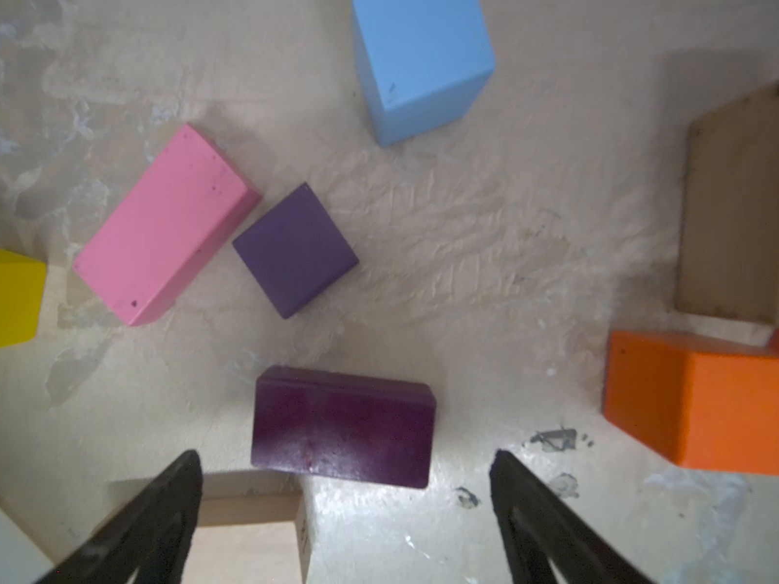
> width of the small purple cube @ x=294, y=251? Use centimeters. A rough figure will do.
approx. 3 cm
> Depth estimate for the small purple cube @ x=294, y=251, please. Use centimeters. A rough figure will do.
approx. 11 cm
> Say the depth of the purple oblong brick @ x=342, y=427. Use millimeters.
approx. 110 mm
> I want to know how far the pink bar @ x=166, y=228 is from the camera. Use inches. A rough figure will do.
approx. 4 in
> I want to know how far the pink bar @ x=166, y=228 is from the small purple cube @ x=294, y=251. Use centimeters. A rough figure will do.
approx. 4 cm
